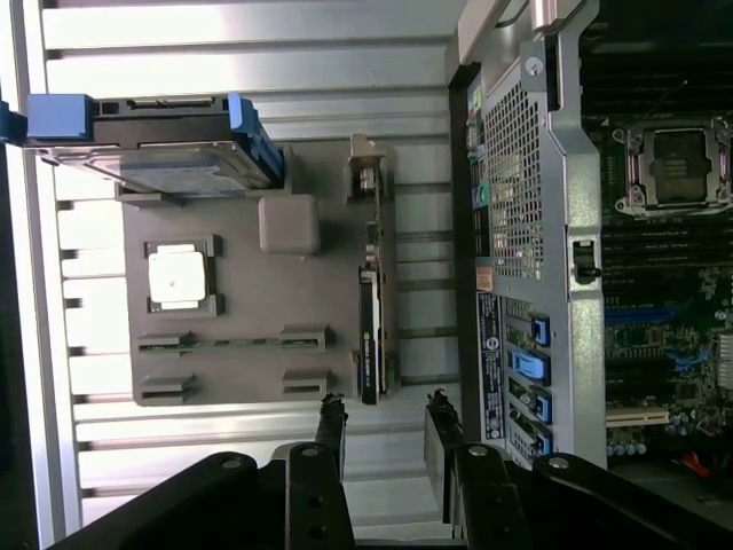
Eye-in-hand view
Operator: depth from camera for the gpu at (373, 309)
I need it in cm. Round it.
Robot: The gpu at (373, 309) appears at a camera distance of 29cm.
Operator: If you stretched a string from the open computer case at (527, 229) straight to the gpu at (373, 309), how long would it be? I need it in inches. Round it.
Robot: The segment joining the open computer case at (527, 229) and the gpu at (373, 309) has a length of 4in.
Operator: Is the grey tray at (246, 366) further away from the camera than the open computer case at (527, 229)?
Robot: Yes.
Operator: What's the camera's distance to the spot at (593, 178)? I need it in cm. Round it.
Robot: Measured from the camera, the spot at (593, 178) is 20cm away.
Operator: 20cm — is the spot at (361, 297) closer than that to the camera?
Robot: No.
